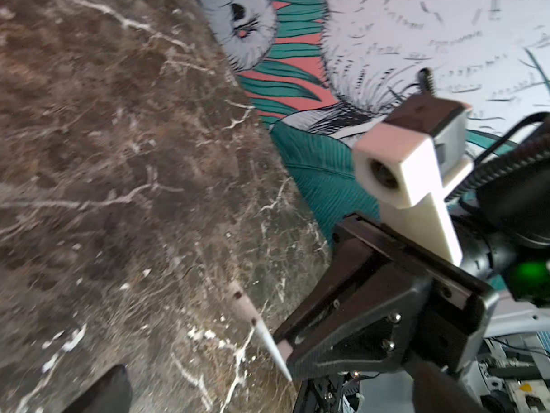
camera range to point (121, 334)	26.9 cm
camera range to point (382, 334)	17.9 cm
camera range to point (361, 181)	16.2 cm
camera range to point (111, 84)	37.4 cm
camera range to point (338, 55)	68.2 cm
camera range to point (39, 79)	29.8 cm
